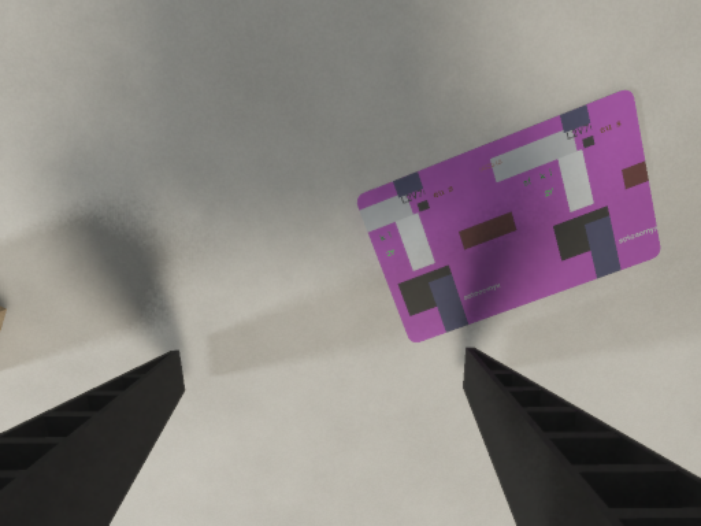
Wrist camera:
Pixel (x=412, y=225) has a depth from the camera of 5 inches.
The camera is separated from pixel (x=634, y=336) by 5 inches.
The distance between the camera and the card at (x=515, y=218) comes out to 5 inches.
